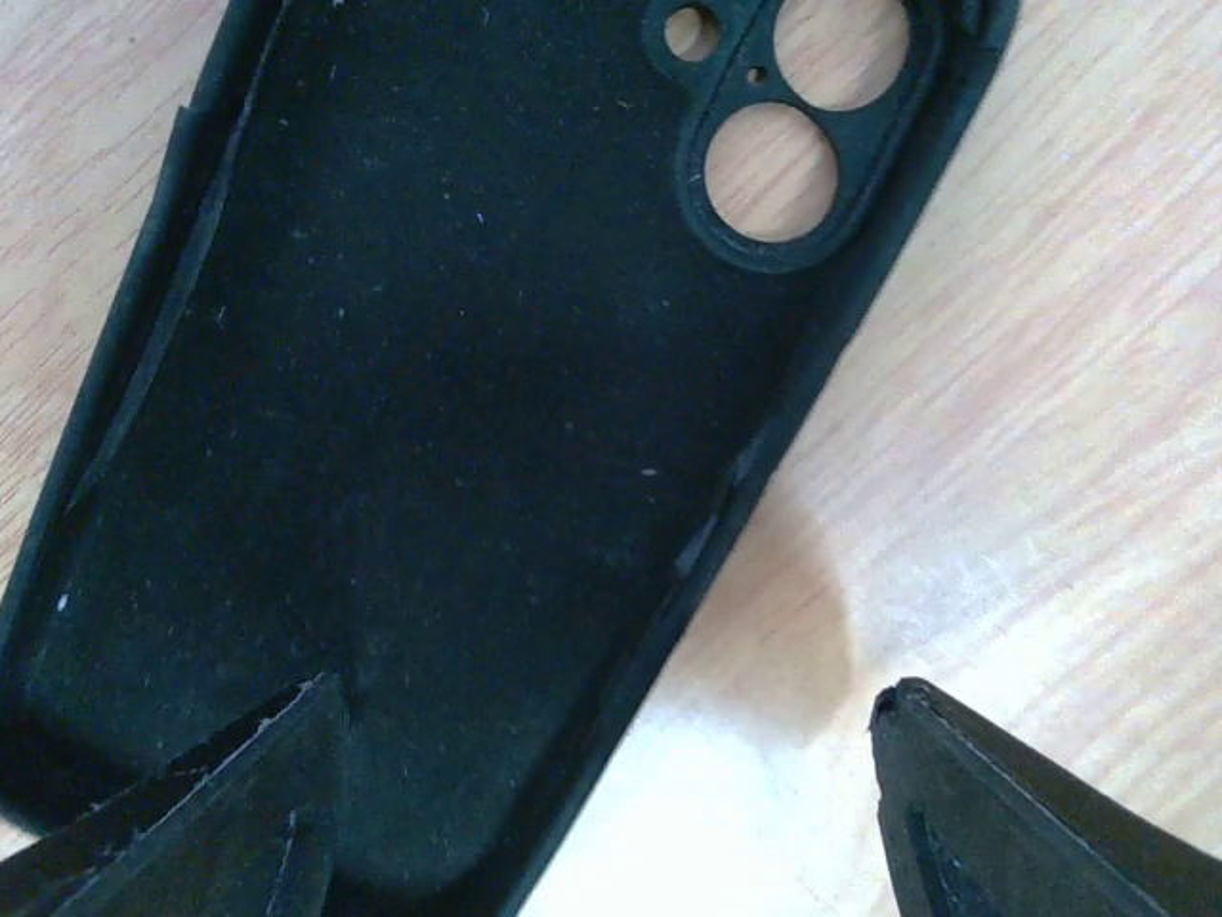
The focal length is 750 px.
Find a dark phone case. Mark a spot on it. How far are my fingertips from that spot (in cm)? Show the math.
Where the fingertips would meet: pixel (610, 719), depth ≈ 9.5 cm
Dark phone case: pixel (447, 392), depth ≈ 9.7 cm
Ahead = object depth - fingertip depth = 9.7 - 9.5 = 0.2 cm
Right of the fingertips ≈ -2.1 cm
Down from the fingertips ≈ -4.2 cm
Distance = sqrt(ahead^2 + right^2 + down^2) = sqrt(0.2^2 + (-2.1)^2 + (-4.2)^2) = 4.7 cm
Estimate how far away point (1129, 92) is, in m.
0.094
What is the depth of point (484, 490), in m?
0.099
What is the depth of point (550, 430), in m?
0.098
